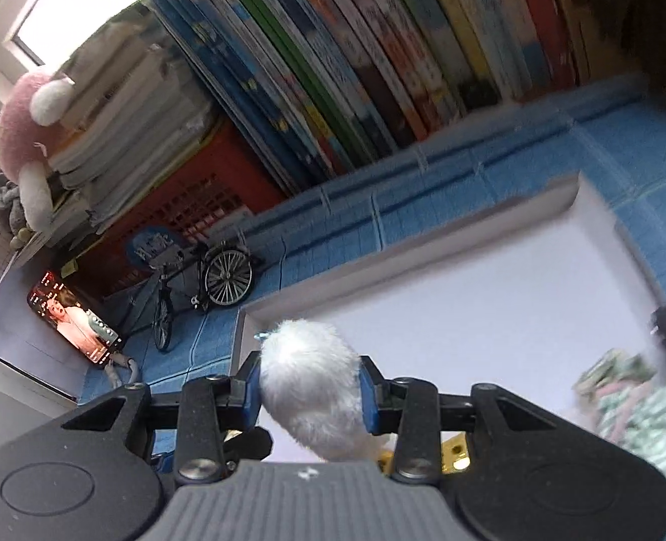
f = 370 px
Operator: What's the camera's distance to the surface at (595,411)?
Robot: The camera is 142 millimeters from the surface at (595,411).
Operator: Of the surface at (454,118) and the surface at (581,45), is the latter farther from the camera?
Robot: Nope
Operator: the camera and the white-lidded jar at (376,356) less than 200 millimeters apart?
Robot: I'd need a view that shows the white-lidded jar, and this one doesn't.
